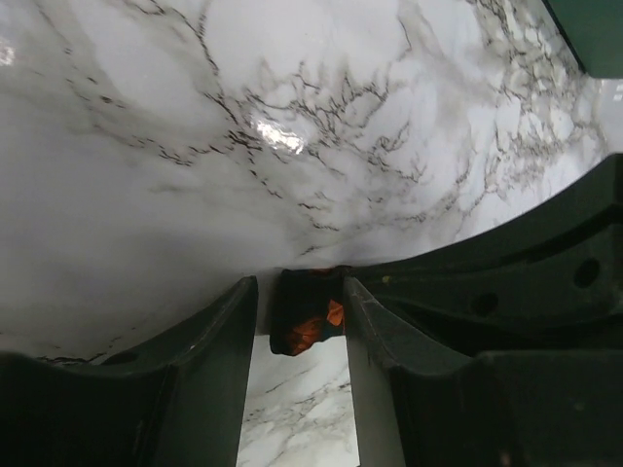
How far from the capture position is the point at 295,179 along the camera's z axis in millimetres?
158

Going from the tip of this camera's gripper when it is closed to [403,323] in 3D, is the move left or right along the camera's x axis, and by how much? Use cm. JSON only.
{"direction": "right", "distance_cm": 2.9}

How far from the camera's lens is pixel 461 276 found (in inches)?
5.18

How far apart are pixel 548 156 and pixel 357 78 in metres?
0.274

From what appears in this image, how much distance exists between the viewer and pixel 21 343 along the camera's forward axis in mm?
106

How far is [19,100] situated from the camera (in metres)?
0.093

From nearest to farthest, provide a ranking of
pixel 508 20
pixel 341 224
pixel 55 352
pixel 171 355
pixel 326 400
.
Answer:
pixel 171 355 < pixel 55 352 < pixel 341 224 < pixel 326 400 < pixel 508 20

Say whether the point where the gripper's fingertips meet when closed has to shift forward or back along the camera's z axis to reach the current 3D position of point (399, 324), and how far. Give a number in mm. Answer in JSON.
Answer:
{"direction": "back", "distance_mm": 54}

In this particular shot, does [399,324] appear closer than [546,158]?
Yes

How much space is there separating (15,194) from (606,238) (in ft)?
0.481

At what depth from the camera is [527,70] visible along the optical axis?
27.9 cm

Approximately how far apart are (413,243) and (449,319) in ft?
0.317

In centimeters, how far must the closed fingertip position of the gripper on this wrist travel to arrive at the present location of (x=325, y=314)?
2.8

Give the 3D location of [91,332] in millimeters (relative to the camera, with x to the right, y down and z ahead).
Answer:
(-70, 29, 118)

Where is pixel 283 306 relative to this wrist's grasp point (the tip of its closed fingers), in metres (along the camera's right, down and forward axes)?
(-0.006, 0.010, 0.010)

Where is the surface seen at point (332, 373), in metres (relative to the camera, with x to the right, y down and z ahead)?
(0.010, 0.074, 0.209)

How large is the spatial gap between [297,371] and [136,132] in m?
0.131

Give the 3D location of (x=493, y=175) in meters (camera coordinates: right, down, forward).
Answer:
(0.134, -0.047, 0.283)

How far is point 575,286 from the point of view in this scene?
0.092m

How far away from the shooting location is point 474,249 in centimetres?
13.5

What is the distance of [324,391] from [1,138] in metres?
0.179

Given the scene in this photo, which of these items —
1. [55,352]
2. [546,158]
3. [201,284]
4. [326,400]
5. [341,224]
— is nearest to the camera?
[55,352]

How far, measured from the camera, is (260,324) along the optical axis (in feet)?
0.540

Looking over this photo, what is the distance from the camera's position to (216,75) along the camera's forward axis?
125 millimetres

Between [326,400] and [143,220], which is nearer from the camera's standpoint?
[143,220]

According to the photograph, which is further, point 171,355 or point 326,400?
point 326,400
